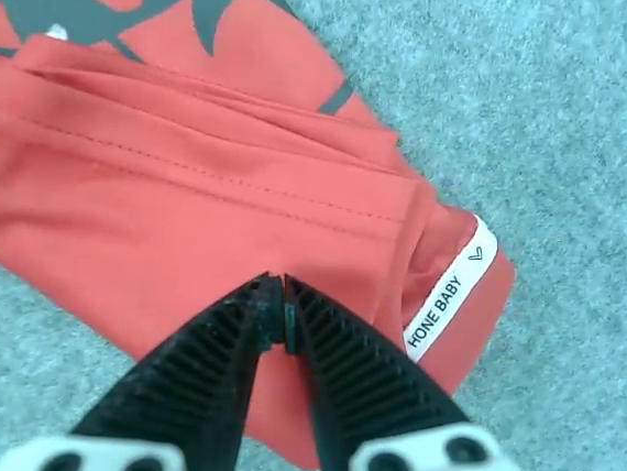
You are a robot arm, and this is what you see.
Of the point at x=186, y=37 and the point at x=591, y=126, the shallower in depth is the point at x=186, y=37.
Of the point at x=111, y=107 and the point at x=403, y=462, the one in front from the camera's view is the point at x=403, y=462.
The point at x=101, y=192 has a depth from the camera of 14.3 cm.
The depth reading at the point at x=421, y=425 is 8.4 cm.
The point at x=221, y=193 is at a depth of 14.6 cm.
